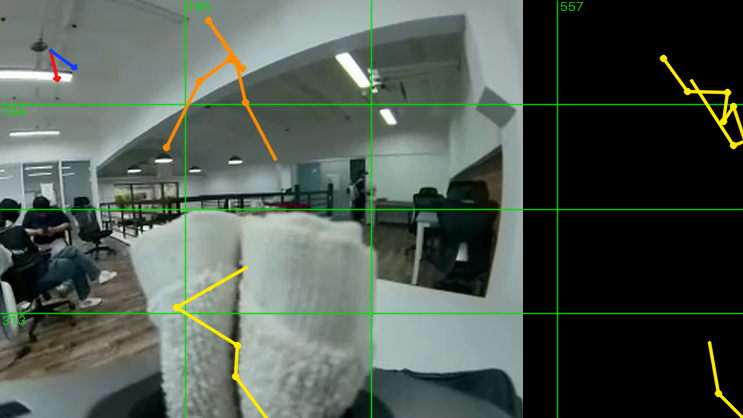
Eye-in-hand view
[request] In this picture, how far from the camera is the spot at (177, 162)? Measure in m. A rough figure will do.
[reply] 5.7
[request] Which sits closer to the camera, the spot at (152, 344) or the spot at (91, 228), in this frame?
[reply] spot at (152, 344)
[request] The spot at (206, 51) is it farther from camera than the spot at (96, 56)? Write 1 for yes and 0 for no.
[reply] 0
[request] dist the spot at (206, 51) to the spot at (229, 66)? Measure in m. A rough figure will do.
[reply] 0.5
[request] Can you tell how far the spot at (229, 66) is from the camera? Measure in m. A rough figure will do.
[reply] 2.1
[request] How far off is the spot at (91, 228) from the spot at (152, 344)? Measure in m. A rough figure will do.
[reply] 3.4
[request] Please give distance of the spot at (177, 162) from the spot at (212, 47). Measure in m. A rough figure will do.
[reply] 3.8
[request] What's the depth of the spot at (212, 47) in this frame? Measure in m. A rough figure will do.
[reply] 2.3
